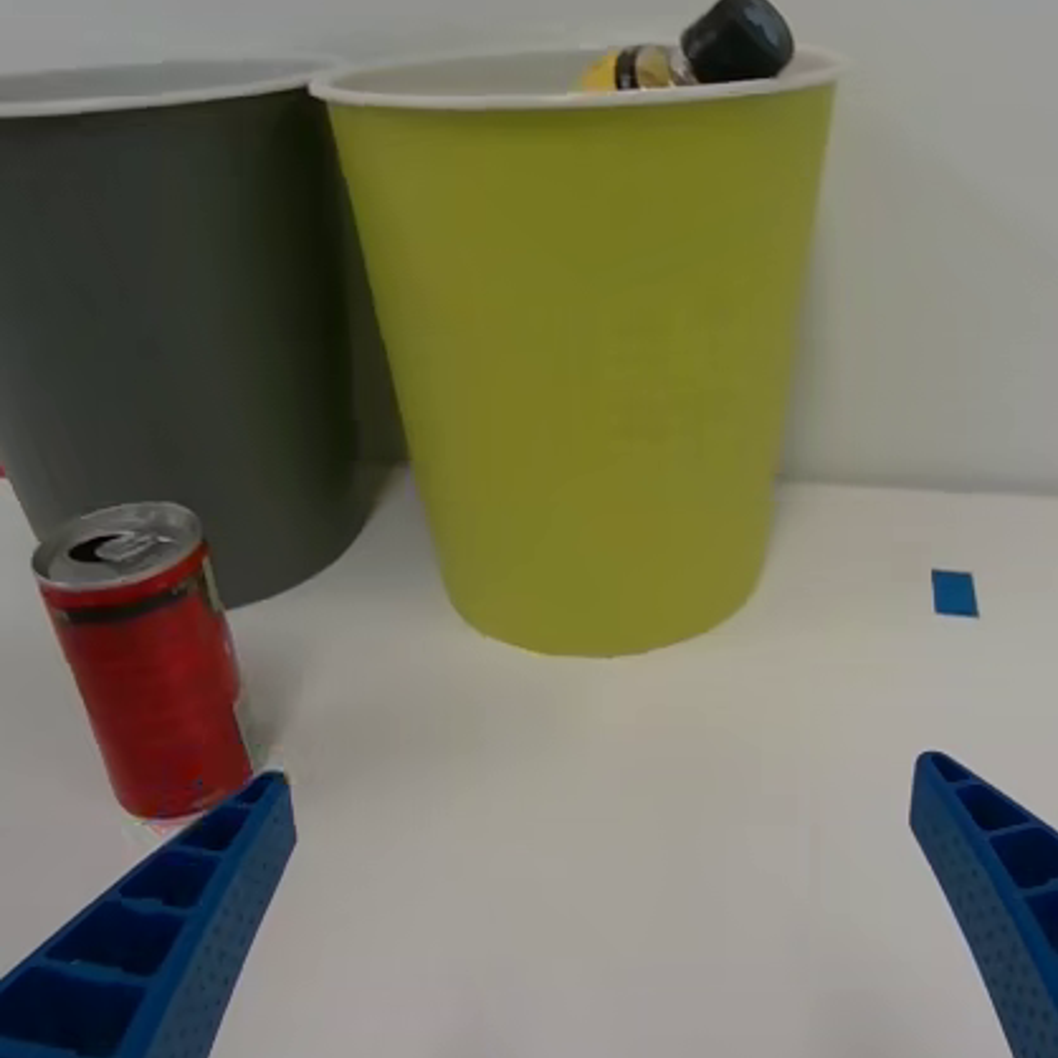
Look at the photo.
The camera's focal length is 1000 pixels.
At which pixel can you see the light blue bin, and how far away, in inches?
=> Not in the image
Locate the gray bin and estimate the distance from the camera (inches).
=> (158, 325), 15.4 inches
